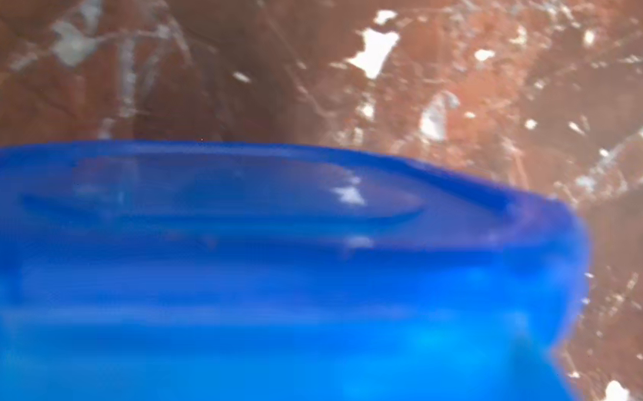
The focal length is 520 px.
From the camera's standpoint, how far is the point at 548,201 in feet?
0.510

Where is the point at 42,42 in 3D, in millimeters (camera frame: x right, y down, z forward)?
(-59, -32, 102)

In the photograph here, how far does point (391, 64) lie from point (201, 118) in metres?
0.049

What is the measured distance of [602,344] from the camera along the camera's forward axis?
6.67 inches

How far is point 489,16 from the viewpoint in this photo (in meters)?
0.143

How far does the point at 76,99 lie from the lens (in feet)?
0.347

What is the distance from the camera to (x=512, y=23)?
0.146 m

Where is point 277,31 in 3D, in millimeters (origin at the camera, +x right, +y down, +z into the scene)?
(-11, -36, 122)

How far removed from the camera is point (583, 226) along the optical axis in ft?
0.530

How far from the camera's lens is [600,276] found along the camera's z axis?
0.166 m

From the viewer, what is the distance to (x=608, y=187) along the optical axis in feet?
0.536

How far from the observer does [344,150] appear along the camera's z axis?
0.432ft

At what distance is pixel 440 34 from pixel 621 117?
0.059 m

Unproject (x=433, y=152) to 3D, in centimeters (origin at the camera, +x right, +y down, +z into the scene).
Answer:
(2.7, -1.1, 14.1)
